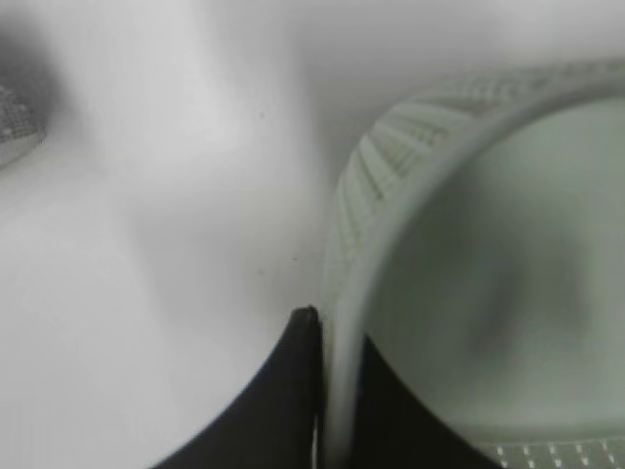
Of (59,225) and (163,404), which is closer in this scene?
(59,225)

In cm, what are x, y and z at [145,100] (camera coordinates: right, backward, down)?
(-4.9, -14.2, -3.5)

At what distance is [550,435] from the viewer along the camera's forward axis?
0.188 metres

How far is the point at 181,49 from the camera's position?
0.451 ft

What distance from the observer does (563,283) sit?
17.6 cm

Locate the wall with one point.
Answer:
(391,176)

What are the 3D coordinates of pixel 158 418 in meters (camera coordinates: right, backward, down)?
(-0.058, -0.182, 0.075)

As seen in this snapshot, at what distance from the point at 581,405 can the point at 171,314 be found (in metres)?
0.160

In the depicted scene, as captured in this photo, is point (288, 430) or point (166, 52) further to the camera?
point (166, 52)

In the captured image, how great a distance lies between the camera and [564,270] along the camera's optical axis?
0.175 m

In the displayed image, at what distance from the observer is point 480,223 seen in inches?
6.49

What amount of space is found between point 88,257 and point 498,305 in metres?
0.143

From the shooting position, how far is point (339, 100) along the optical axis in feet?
0.477

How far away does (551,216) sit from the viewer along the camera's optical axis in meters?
0.168

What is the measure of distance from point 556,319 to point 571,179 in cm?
5.3

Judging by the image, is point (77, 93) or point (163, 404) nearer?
point (77, 93)

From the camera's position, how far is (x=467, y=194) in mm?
160
